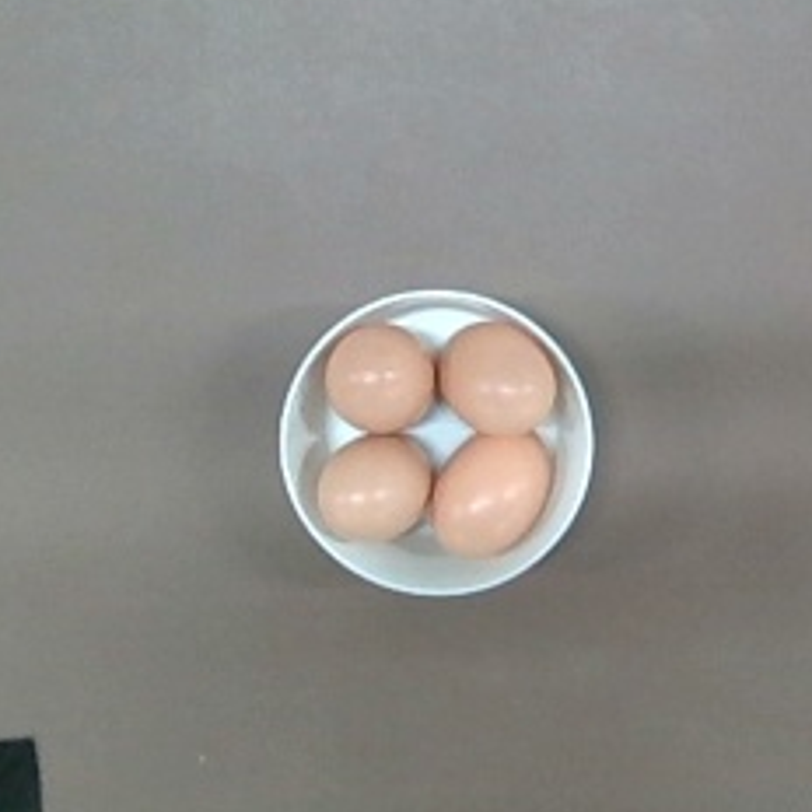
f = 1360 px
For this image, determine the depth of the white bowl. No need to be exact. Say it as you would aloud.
Twenty-one inches.
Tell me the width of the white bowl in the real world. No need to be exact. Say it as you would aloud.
Five inches.
